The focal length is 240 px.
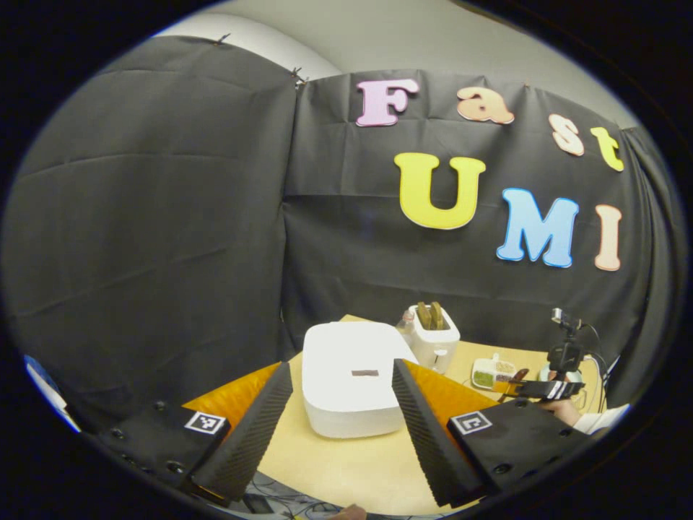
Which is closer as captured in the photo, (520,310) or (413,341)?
(413,341)

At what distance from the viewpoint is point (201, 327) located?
75.0 cm

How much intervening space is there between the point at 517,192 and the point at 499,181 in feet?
0.288

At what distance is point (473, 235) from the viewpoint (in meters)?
0.806

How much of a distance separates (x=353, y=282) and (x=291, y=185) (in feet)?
1.965

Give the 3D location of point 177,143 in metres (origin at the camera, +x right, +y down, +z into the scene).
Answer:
(-0.601, -0.482, 0.556)

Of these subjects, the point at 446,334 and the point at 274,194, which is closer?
the point at 446,334

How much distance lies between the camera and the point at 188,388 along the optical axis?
0.657 metres

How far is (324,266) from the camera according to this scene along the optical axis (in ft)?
3.496

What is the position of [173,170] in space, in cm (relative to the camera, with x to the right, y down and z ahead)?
(-60.3, -36.0, 58.0)

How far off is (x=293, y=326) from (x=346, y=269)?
0.512m

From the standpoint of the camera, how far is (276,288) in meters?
1.078

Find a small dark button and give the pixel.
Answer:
(364,373)

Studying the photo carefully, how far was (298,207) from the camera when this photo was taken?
3.432ft

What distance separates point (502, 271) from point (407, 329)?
1.639 feet

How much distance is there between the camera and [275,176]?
0.983 metres

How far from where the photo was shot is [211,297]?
78.8 centimetres

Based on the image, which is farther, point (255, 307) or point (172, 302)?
point (255, 307)
